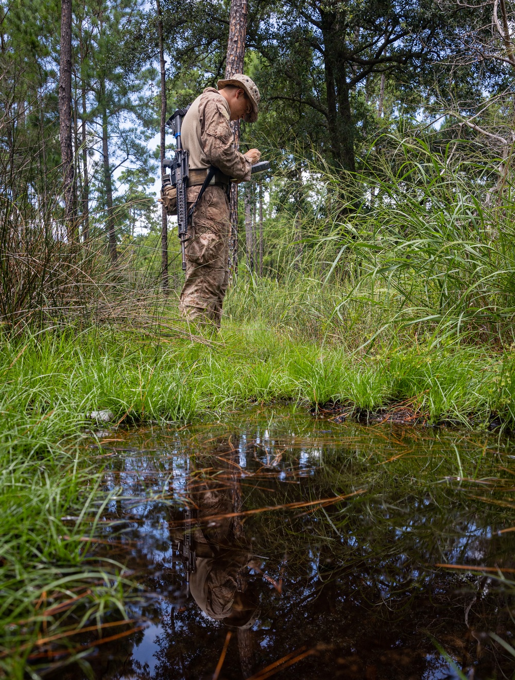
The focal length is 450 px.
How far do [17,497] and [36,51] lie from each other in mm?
12236

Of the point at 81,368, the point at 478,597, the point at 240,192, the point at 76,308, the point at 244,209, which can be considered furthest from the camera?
the point at 240,192

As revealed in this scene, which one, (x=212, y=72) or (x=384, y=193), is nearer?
(x=384, y=193)

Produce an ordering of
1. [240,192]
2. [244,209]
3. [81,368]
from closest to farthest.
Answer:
[81,368], [244,209], [240,192]

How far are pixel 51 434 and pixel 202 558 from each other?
0.75 metres

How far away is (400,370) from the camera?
2.38 m

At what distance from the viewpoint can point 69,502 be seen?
1.03 m

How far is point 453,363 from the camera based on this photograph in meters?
2.29

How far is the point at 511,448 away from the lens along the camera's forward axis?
174 centimetres

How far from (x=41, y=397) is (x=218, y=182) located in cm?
246

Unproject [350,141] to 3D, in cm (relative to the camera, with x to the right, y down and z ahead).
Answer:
(213, -455, 1026)

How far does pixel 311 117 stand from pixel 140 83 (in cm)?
728

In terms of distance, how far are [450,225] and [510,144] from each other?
3.53 ft

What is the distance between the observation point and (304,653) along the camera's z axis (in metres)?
0.71

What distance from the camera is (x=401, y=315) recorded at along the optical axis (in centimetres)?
267

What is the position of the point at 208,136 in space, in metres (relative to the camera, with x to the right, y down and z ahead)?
(-0.37, -1.52, 3.34)

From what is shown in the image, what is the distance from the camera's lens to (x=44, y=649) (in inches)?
25.8

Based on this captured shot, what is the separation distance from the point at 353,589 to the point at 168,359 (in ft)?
6.24

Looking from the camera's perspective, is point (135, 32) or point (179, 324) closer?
point (179, 324)

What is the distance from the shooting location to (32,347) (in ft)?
7.11

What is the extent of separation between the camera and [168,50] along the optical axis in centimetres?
1080

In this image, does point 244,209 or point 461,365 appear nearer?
point 461,365

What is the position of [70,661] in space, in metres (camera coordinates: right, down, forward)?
(-0.27, 0.46, 0.64)
